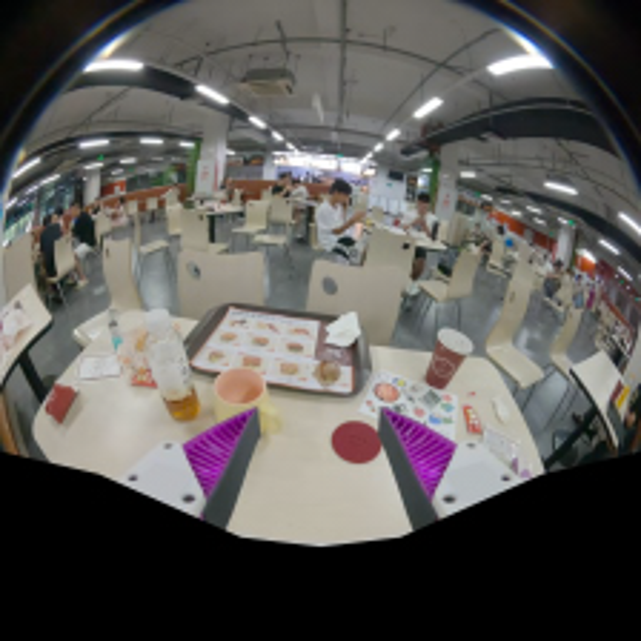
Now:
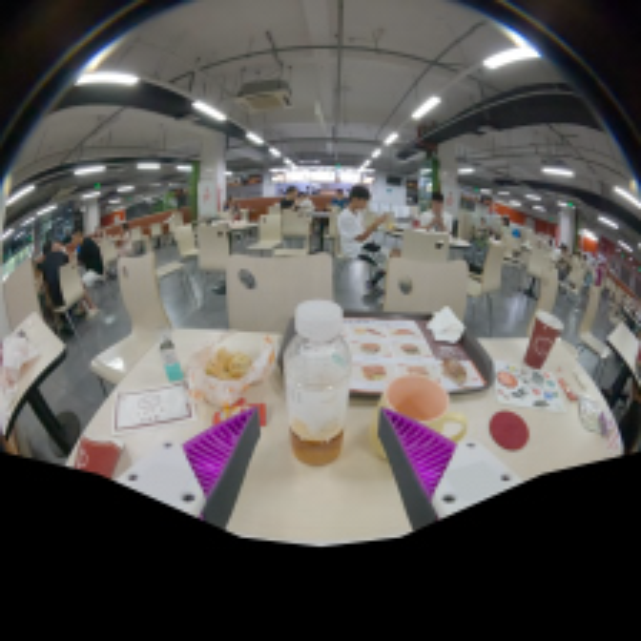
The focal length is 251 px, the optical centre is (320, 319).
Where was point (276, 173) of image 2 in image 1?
[278, 156]
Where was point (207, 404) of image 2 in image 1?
[132, 369]
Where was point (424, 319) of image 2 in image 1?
[329, 321]
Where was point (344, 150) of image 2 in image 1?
[348, 140]
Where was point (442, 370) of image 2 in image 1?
[313, 371]
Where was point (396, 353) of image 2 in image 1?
[279, 349]
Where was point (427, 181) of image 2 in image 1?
[426, 180]
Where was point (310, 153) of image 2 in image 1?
[313, 140]
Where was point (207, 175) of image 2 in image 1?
[207, 155]
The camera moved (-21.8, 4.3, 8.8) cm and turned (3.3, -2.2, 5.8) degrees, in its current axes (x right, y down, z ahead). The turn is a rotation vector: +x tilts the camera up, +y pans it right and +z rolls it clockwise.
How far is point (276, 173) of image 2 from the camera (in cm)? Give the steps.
In image 1: (278, 156)
Lens distortion: too large to triangulate
Depth by eye ≈ 676.5 cm
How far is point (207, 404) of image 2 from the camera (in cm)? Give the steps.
In image 1: (132, 369)
Lens distortion: too large to triangulate
Depth by eye ≈ 36.3 cm
